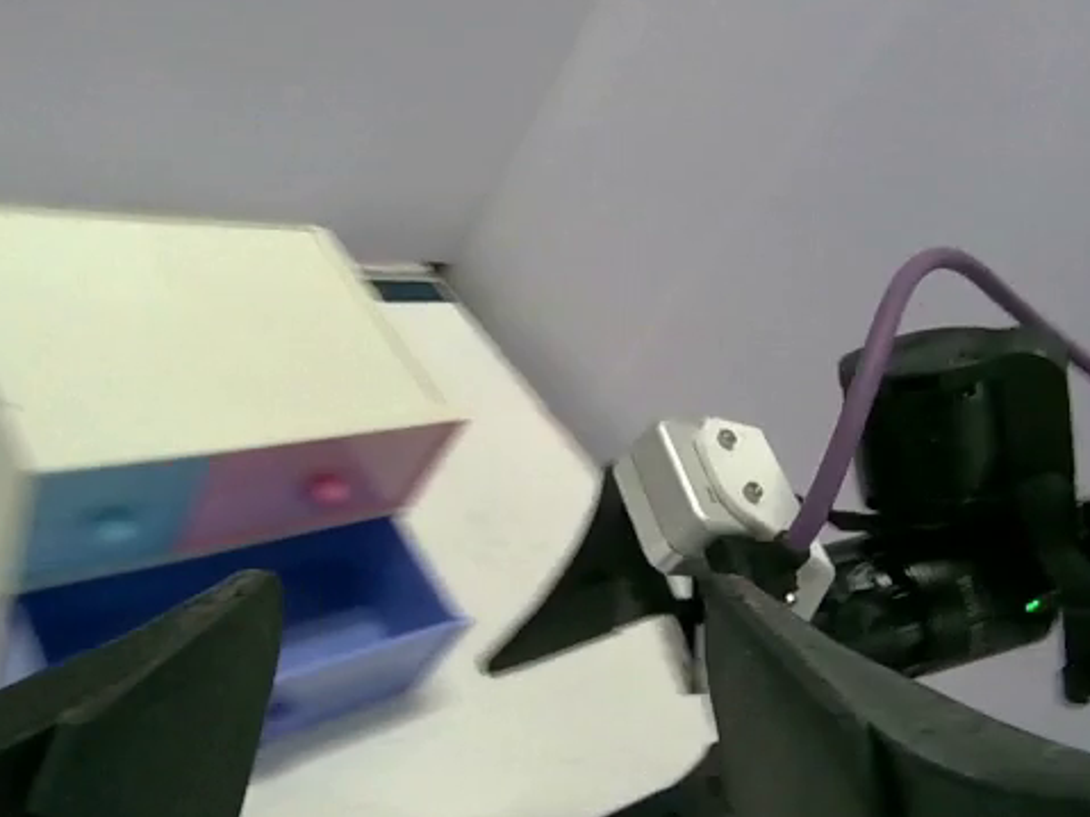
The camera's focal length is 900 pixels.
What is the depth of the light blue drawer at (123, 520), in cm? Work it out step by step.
Physical span: about 6.8 cm
Endpoints: (28, 532), (186, 513)
Span in the image = sqrt((186 - 28)^2 + (532 - 513)^2) = 159 px
Distance from the camera = focal length * physical span / span in the image = 900 * 6.8 / 159 = 38.5 cm
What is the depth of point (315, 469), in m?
0.452
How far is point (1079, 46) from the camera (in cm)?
57.2
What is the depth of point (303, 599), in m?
0.563
